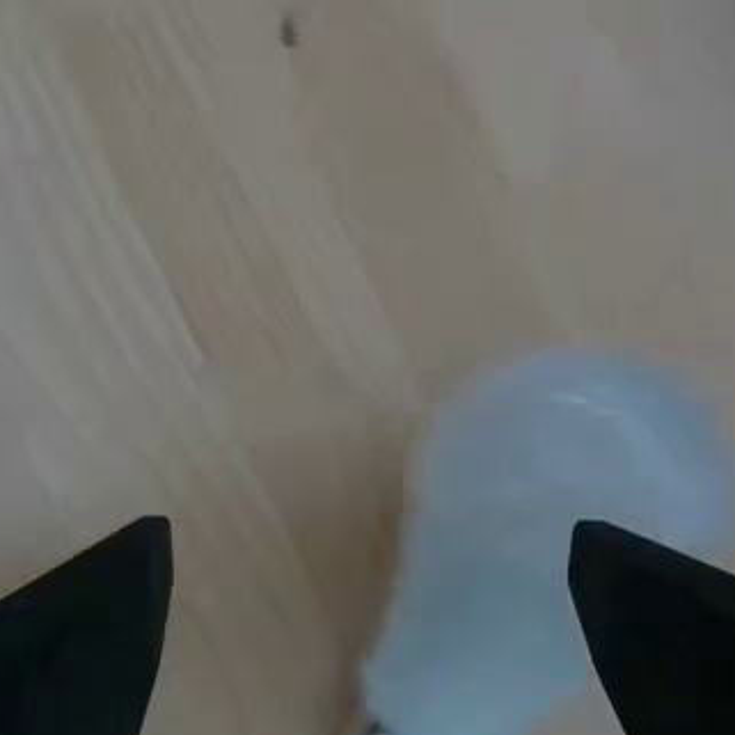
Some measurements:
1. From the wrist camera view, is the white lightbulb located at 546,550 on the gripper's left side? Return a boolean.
false
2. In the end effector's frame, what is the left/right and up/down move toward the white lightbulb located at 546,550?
right 0.04 metres / down 0.02 metres
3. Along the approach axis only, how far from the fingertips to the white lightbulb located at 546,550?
~0.03 metres
